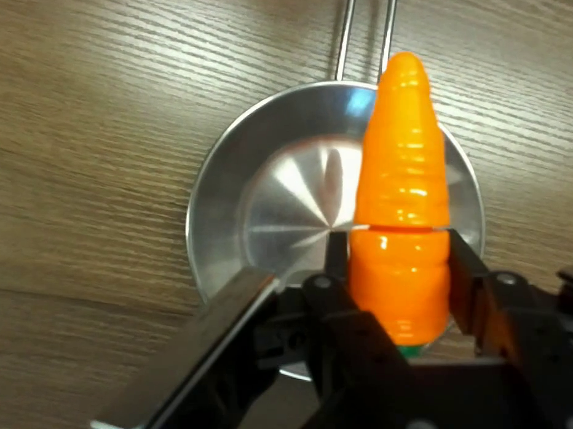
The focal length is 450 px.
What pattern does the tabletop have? Wood grain
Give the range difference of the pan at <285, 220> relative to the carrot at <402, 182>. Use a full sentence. With the carrot at <402, 182> set to zero depth, the pan at <285, 220> sits at 0.092 m.
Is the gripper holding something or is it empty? The gripper is holding a toy carrot.
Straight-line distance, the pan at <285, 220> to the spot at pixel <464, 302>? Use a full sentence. A string stretched from the pan at <285, 220> to the spot at pixel <464, 302> would measure 0.127 m.
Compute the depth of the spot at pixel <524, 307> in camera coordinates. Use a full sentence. The photo places the spot at pixel <524, 307> at a depth of 0.107 m.
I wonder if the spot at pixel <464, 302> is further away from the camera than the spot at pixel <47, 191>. No
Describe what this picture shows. A black gripper holds a shiny orange toy carrot above a silver metal pan on a brown wood-grain table.
